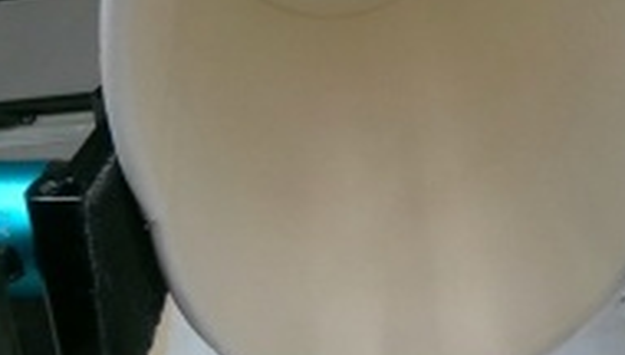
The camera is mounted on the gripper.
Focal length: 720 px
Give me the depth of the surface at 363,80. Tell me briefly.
The surface at 363,80 sits about 6.2 inches away.
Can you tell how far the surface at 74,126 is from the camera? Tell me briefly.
It's 67.3 inches away.
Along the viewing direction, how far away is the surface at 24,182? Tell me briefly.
Around 3.4 inches.
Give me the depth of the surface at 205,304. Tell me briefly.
Approximately 3.6 inches.
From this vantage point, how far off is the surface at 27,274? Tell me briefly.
3.3 inches or so.
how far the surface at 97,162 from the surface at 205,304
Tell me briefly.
About 0.9 inches, straight-line.
